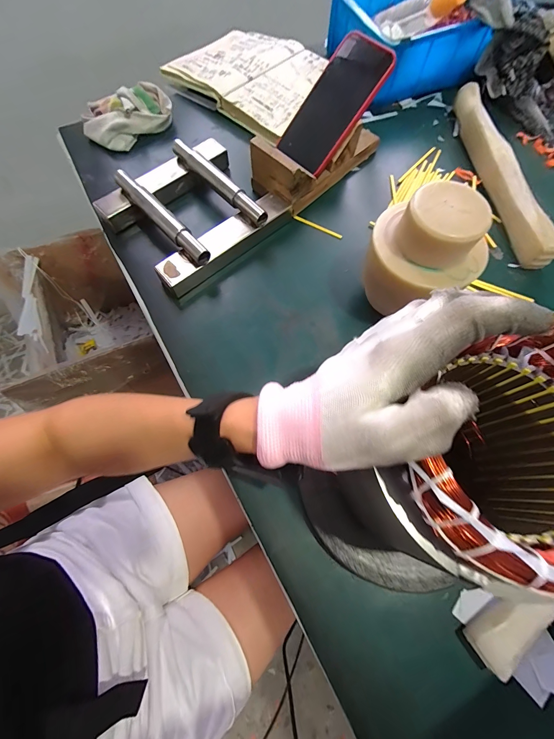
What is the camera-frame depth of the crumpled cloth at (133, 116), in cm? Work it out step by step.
Edges: (87, 138), (168, 97)
Real size parallel to the image plane ≈ 14.1 cm
Size in pixels = √((168 - 87)² + (138 - 97)²) = 91 px
Focal length ≈ 300 px
Distance from the camera = focal length × real size / size in pixels = 300 × 14.1 / 91 = 46.5 cm
